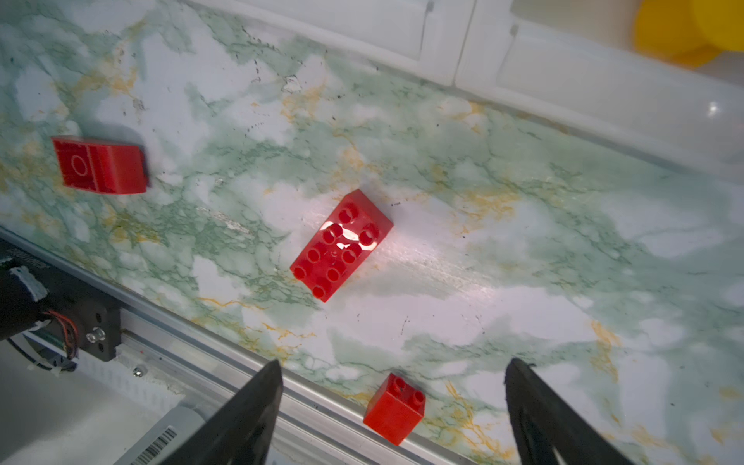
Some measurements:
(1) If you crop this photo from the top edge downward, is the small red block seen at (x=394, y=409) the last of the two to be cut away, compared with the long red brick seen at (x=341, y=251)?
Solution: yes
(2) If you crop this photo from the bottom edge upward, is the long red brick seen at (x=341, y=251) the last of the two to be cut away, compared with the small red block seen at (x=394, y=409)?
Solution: yes
